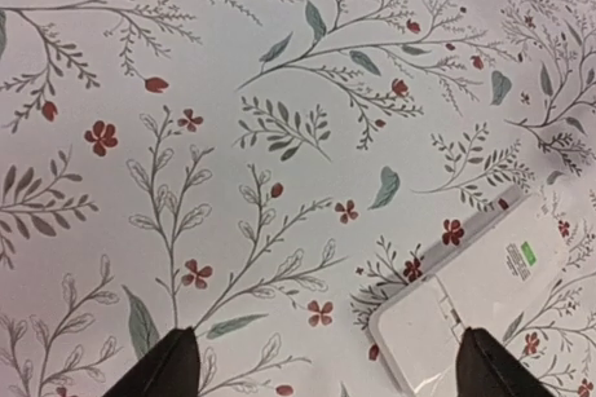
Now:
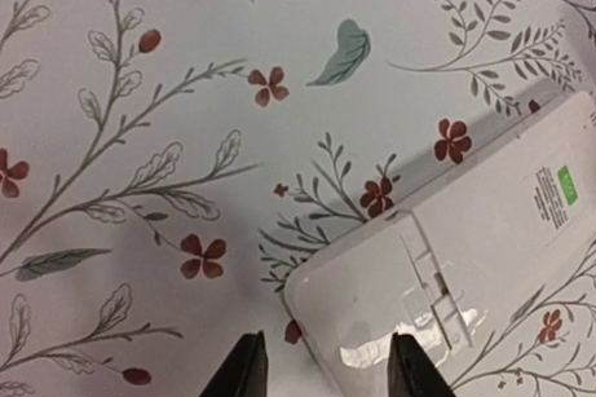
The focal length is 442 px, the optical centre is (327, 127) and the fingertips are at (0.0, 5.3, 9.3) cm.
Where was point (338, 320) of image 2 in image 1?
[401, 339]
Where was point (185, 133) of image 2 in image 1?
[304, 243]
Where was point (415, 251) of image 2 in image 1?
[439, 297]
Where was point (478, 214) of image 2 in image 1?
[473, 274]
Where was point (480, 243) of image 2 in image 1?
[476, 291]
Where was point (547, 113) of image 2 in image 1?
[512, 209]
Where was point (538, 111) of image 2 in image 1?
[507, 209]
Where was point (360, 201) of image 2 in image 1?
[403, 273]
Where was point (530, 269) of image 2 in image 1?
[510, 306]
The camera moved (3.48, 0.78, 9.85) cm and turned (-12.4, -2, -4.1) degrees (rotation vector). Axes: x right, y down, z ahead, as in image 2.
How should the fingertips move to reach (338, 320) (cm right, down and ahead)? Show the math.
Match in image 1: (401, 339)
Lens distortion: too large to triangulate
Estimated depth ≈ 11.5 cm
Right of the camera ≈ 0.3 cm
Down from the camera ≈ 5.3 cm
From the fingertips = (right, down, depth) − fingertips = (0.3, 5.3, 11.5) − (0.0, 5.3, 9.3) = (0.3, 0.0, 2.2) cm
Between the fingers? no
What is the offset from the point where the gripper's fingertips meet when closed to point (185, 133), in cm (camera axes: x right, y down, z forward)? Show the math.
Match in image 1: (304, 243)
Lens distortion: small
Corrected for the turn = (304, 243) rotated by (12.4, 2, 4.1) degrees = (315, 143)
Disparity in x = 315 − 185 = 130 px
Pixels from centre = 315 − 327 = -12 px
Depth = (focal length × move right − pixels from centre × move ahead) ÷ disparity = (442 × 3.48 − (-12) × 9.85) ÷ 130 = (1538.16 − (-118.2)) ÷ 130 = 1656.36 ÷ 130 = 12.7 cm
Right of the camera = (x − centre x) × depth ÷ focal length = (185 − 327) × 12.7 ÷ 442 = -4.1 cm
Down from the camera = (y − centre y) × depth ÷ focal length = (133 − 127) × 12.7 ÷ 442 = 0.2 cm
From the fingertips = (right, down, depth) − fingertips = (-4.1, 0.2, 12.7) − (0.0, 5.3, 9.3) = (-4.1, -5.1, 3.4) cm
Between the fingers? no
